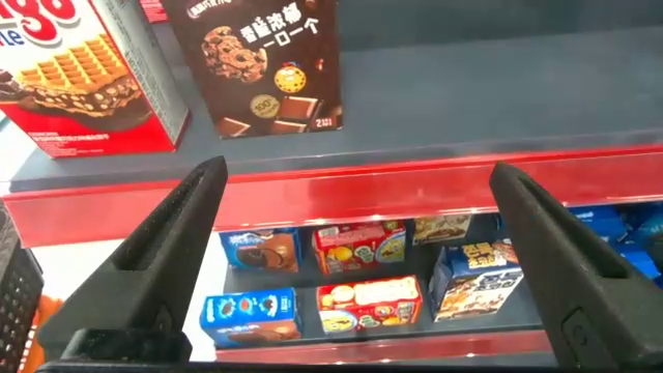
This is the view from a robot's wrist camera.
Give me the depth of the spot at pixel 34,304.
About 29.1 cm.

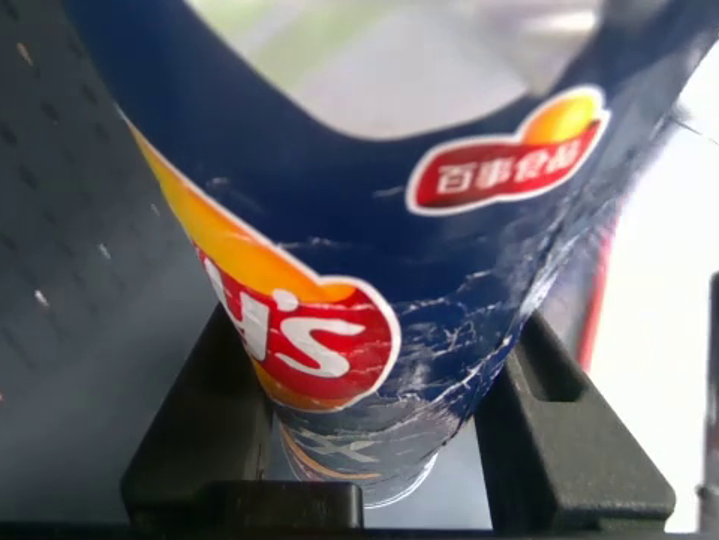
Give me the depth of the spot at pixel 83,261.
About 28.9 cm.

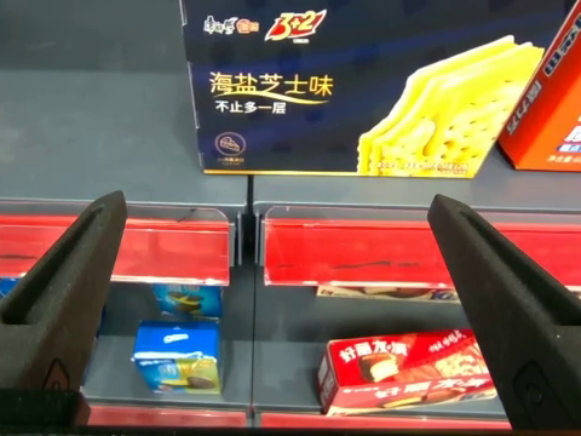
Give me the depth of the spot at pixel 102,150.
About 23.6 cm.

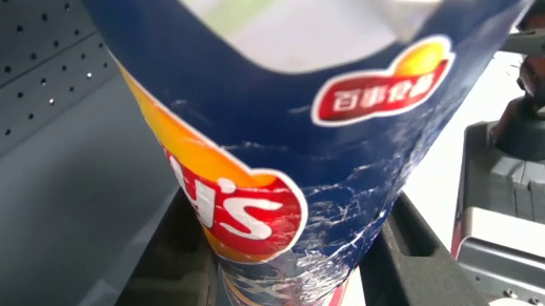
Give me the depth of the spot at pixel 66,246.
About 25.1 cm.

